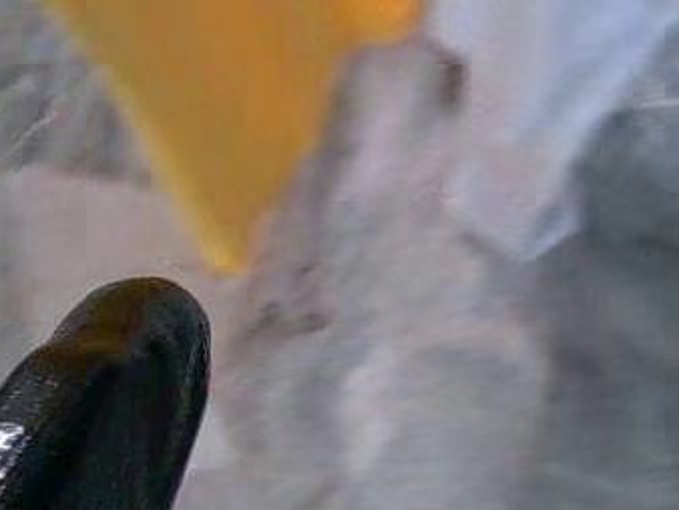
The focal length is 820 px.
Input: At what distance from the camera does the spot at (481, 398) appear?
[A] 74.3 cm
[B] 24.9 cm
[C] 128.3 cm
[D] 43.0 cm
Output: A
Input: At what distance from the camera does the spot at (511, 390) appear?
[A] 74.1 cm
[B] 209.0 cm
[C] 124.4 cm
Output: A
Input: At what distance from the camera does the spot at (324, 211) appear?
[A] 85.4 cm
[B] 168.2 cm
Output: A
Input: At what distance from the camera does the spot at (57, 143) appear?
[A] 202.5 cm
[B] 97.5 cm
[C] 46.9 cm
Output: B
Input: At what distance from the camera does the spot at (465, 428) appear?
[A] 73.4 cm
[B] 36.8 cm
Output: A
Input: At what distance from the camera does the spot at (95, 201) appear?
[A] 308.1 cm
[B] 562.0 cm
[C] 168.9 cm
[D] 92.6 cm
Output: D
